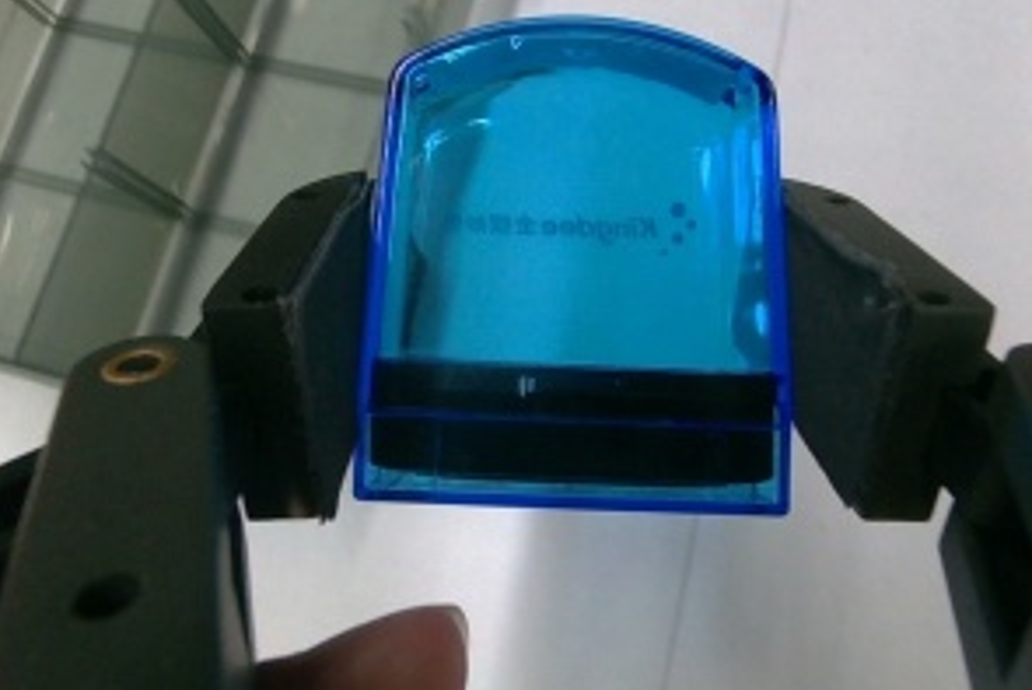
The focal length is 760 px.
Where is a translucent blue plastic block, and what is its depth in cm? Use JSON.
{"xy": [578, 387], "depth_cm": 9.3}
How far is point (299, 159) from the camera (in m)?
0.213
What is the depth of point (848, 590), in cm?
17.6
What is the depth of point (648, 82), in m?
0.096
